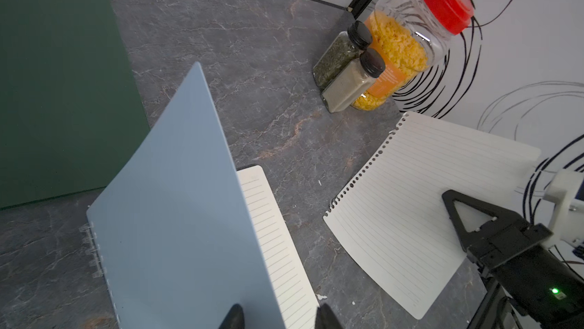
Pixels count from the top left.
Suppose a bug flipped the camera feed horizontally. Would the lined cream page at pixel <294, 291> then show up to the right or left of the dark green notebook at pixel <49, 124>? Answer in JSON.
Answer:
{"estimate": "left"}
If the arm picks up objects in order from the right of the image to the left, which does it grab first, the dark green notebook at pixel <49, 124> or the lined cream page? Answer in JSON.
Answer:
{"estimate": "the lined cream page"}
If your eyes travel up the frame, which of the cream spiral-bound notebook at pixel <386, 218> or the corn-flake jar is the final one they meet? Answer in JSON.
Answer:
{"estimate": "the corn-flake jar"}
